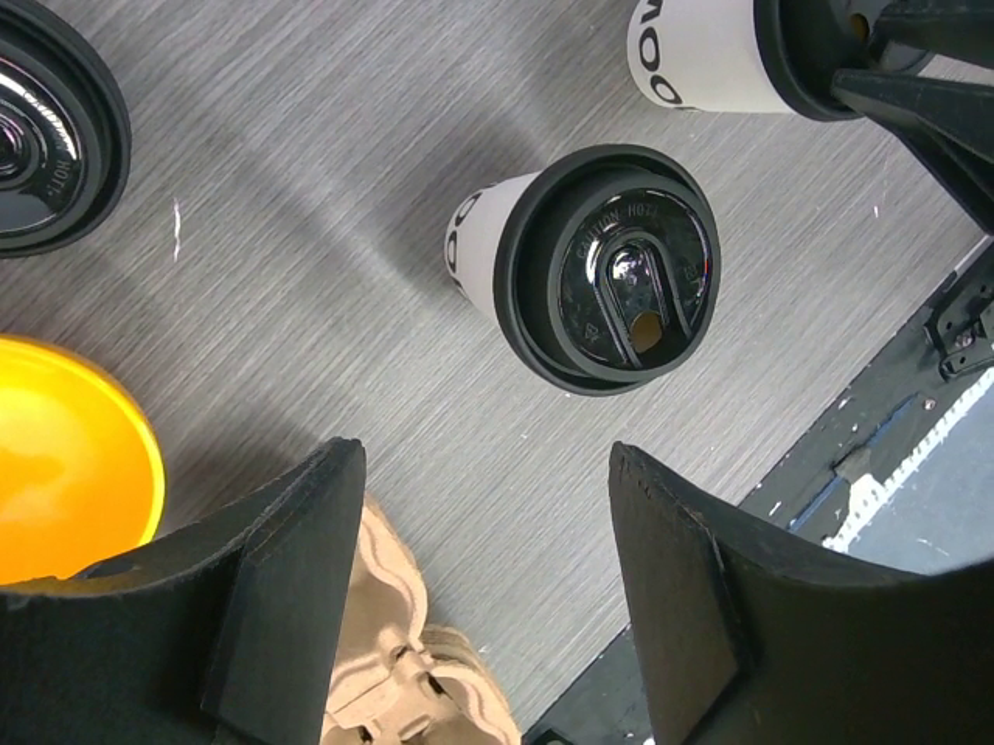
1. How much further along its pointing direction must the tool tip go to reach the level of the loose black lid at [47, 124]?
10.8 cm
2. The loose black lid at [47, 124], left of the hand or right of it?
Left
